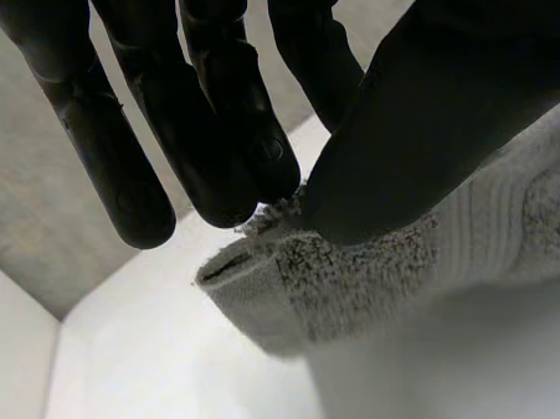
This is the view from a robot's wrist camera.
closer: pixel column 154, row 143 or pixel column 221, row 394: pixel column 221, row 394
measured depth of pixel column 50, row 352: 68 cm
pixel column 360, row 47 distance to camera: 83 cm
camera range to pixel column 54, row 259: 77 cm
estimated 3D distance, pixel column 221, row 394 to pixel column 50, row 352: 40 cm
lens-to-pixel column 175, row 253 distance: 70 cm
